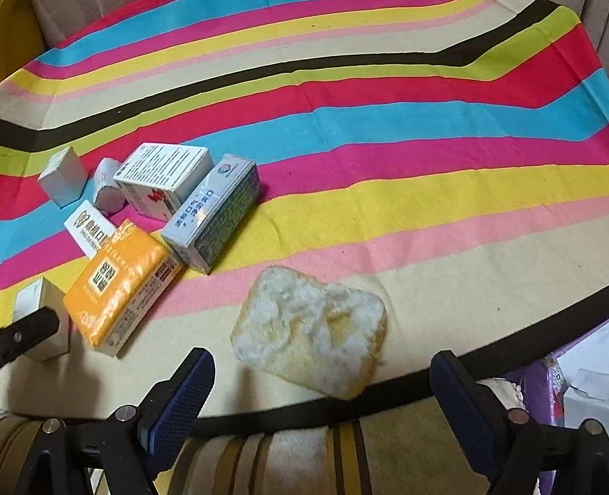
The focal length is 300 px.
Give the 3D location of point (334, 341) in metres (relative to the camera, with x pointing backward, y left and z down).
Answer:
(-0.120, -0.012, 0.039)

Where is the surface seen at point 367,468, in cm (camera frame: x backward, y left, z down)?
(-9.3, -2.4, 8.6)

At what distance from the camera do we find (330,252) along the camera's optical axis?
176 mm

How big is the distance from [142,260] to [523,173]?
293 mm

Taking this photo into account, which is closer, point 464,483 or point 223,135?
point 464,483

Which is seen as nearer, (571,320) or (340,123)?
(571,320)

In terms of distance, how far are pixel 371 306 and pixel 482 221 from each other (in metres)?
0.116

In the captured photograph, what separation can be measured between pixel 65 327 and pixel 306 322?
173 mm

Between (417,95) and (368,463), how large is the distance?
12.60 inches

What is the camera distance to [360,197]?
198 mm

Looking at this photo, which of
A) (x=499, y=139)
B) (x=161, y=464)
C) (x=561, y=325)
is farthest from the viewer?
(x=499, y=139)

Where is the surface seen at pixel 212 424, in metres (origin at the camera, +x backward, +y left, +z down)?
(-0.128, 0.048, 0.088)

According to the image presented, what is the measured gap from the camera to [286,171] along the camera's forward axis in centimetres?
21.8

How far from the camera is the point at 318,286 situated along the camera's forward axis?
13.3cm

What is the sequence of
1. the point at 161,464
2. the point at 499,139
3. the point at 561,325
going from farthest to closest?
the point at 499,139, the point at 561,325, the point at 161,464

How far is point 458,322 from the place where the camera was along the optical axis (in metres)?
0.145

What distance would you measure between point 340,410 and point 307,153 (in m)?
0.181

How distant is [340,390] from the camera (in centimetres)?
11.2

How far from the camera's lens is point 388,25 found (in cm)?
37.0

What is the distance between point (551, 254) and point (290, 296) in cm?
18.3

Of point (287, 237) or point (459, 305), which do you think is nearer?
point (459, 305)

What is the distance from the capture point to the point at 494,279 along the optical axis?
0.156 metres

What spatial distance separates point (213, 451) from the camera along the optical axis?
4.47 inches
